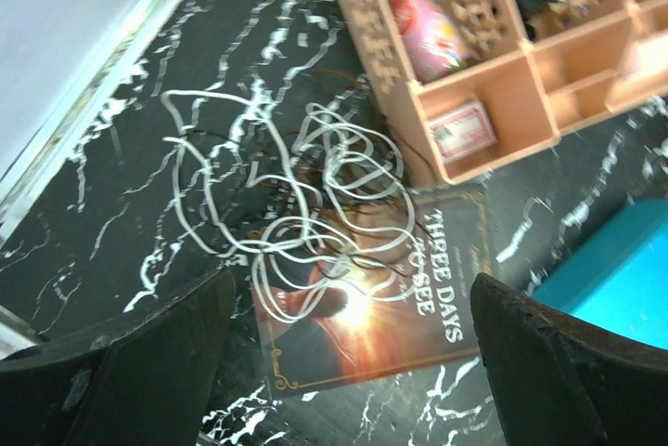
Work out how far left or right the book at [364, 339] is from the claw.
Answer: 0.9 cm to the right
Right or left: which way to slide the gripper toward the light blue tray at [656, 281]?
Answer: Right
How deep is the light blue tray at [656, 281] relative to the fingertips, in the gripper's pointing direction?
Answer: 11.7 cm
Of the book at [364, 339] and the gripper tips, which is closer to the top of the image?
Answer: The gripper tips
